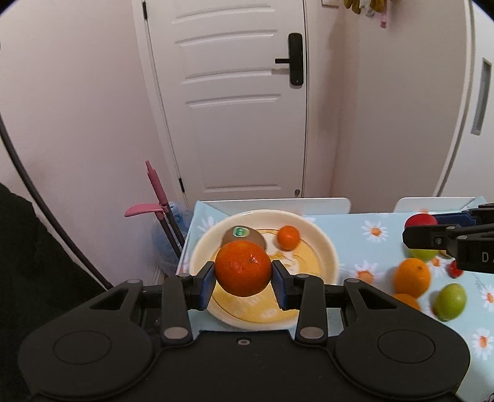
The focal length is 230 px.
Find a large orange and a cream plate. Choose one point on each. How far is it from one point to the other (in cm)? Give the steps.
Large orange: at (242, 268), depth ~ 13.0 cm
Cream plate: at (324, 247), depth ~ 32.0 cm
Gap across the image ~ 11.9 cm
Depth gap = 32.0 - 13.0 = 19.0 cm
Straight-line distance = sqrt(gap across the image**2 + depth gap**2) = sqrt(11.9**2 + 19.0**2) = 22.4 cm
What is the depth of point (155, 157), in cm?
119.1
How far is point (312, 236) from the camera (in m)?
0.342
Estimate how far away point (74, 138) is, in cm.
56.5
